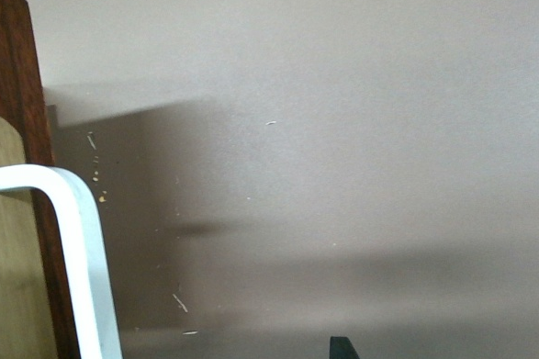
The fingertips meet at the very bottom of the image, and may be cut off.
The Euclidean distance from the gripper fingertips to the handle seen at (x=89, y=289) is 7.4 centimetres.
